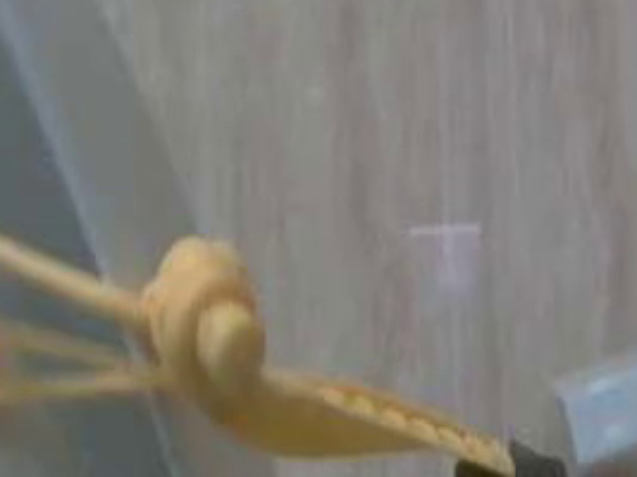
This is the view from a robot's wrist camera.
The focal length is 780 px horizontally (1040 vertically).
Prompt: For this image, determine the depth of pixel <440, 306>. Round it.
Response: About 56 cm

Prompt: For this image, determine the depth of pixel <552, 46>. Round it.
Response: About 56 cm

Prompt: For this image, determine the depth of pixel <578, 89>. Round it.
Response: About 55 cm

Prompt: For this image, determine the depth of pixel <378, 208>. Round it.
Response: About 57 cm

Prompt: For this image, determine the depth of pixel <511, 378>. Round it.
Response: About 55 cm

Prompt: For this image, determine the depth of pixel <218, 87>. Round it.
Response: About 59 cm

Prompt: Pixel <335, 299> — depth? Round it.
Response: About 57 cm

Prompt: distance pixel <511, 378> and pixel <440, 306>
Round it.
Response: About 7 cm

